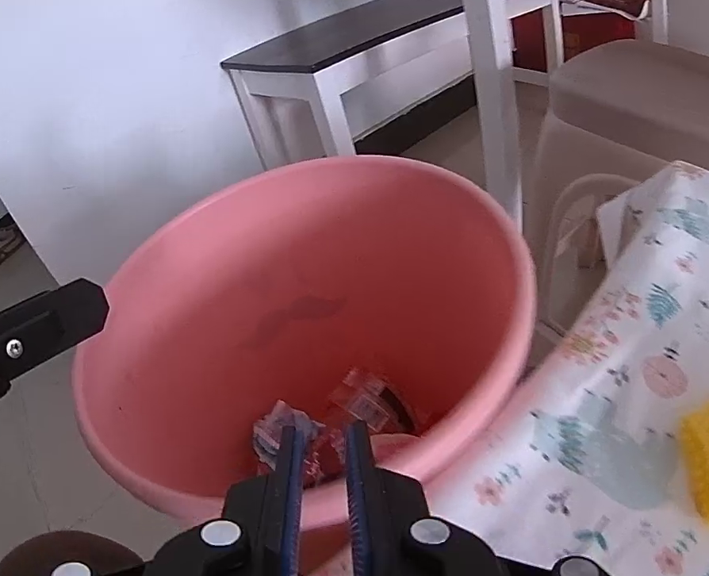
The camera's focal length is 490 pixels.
the pink basin at (193,282) to the spot at pixel (535,129) dist: 132.9 centimetres.
foreground pick, the pink basin at (193,282) vs the spot at pixel (535,129): The pink basin at (193,282).
the spot at pixel (268,554) range from camera: 7.3 centimetres.
